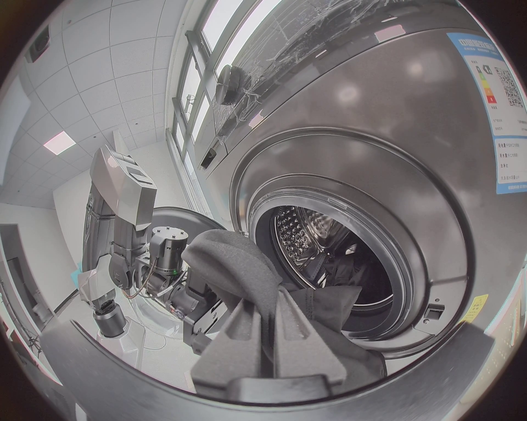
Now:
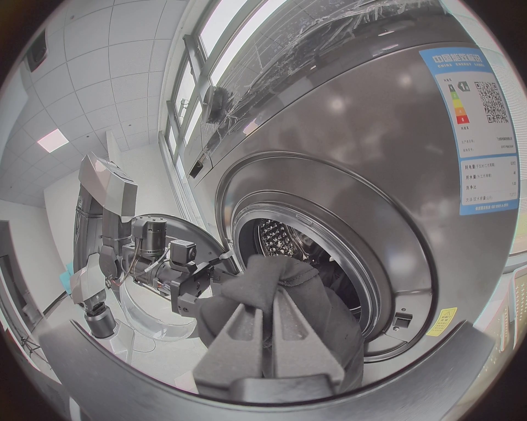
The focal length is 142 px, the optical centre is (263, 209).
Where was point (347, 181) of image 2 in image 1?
[387, 156]
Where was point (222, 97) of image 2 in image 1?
[239, 76]
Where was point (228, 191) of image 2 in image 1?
[244, 179]
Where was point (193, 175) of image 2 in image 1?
[205, 166]
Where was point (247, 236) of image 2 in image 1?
[263, 228]
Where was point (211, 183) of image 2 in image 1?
[225, 173]
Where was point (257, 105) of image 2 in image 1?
[282, 79]
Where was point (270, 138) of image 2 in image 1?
[297, 113]
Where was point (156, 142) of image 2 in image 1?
[163, 139]
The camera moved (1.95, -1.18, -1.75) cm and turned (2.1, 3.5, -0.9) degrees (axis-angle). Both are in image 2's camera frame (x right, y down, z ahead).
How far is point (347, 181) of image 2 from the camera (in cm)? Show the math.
In image 1: (387, 156)
Lens distortion: too large to triangulate
Estimated depth ≈ 10.7 cm
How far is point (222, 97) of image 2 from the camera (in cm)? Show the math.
In image 1: (239, 76)
Lens distortion: too large to triangulate
Estimated depth ≈ 16.7 cm
